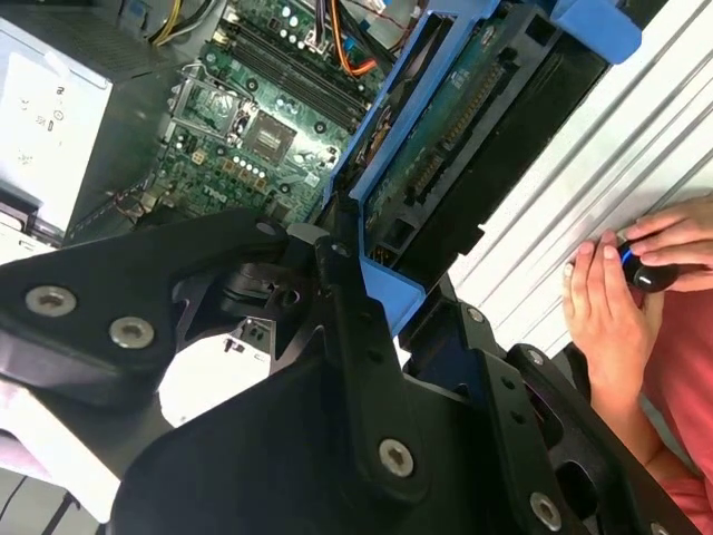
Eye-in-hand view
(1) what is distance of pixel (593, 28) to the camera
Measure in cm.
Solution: I'd estimate 9.4 cm.
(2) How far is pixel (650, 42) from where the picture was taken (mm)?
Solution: 407 mm.
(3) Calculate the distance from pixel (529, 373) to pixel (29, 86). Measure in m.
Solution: It's about 0.351 m.
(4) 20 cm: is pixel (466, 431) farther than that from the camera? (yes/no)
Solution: No.
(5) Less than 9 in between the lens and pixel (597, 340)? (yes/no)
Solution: No.
